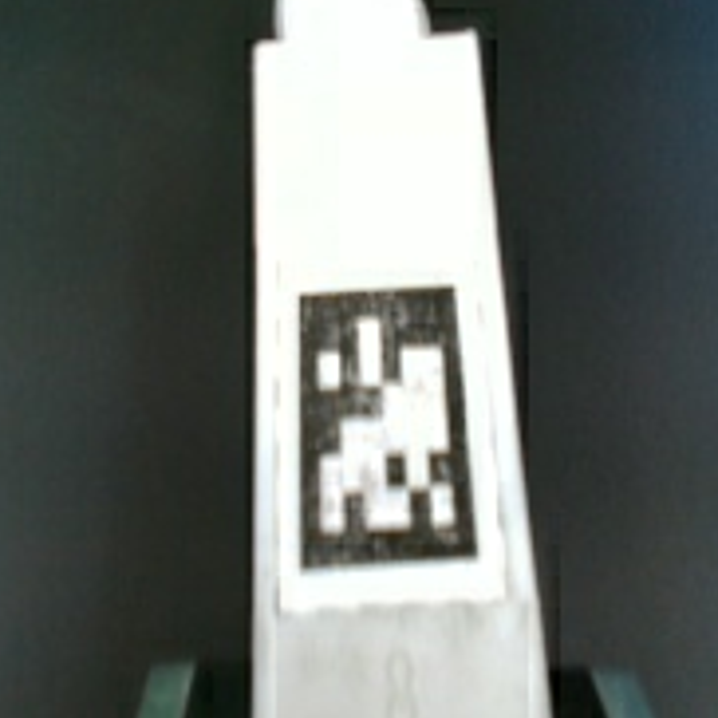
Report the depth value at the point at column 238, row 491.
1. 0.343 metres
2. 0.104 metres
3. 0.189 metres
2. 0.104 metres
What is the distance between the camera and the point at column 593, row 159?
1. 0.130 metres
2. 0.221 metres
1. 0.130 metres
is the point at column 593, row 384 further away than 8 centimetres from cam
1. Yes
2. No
1. Yes
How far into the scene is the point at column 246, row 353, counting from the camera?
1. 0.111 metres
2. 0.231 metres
1. 0.111 metres
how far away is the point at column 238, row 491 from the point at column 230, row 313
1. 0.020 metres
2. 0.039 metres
1. 0.020 metres
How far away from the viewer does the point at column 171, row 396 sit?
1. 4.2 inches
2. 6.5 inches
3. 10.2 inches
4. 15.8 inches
1. 4.2 inches
